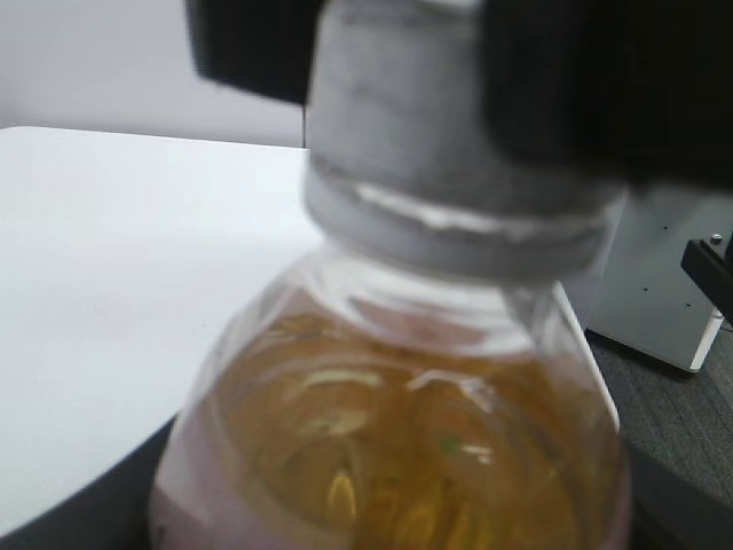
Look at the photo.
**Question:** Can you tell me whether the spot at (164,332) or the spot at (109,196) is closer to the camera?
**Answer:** spot at (164,332)

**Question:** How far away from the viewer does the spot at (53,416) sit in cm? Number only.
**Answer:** 29.0

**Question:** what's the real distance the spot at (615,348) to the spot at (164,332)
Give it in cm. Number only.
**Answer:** 121.6

